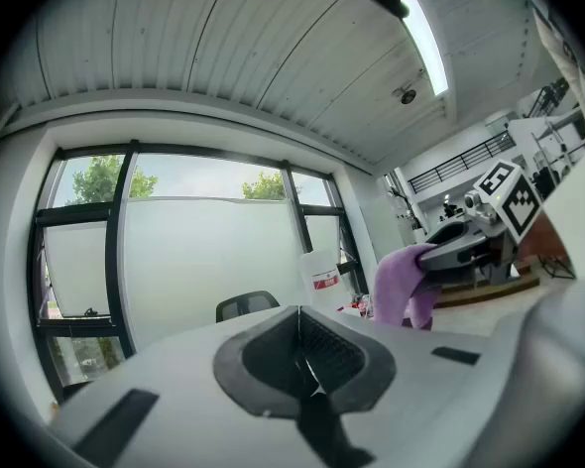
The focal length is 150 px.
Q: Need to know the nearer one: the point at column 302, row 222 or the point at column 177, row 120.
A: The point at column 177, row 120
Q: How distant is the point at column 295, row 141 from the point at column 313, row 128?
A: About 0.38 m
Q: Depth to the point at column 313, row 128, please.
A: About 1.76 m
